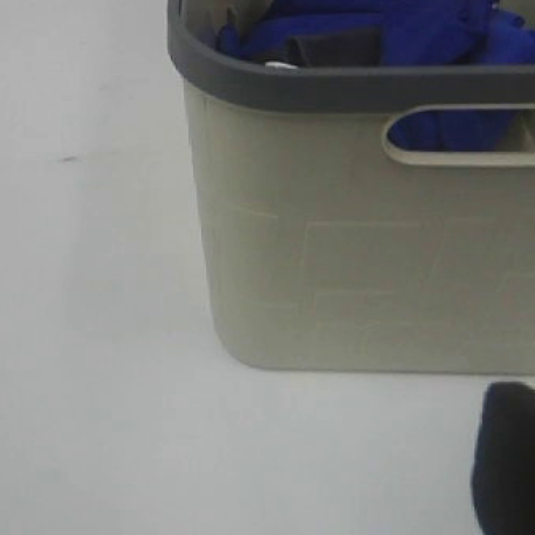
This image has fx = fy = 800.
(1) how far is the dark blue cloth at x=455, y=26 off the gripper centerline, left or right? [cm]
Solution: 16.9 cm right
(2) What's the z-distance of the dark blue cloth at x=455, y=26 from the camera? [cm]
Solution: 44.3 cm
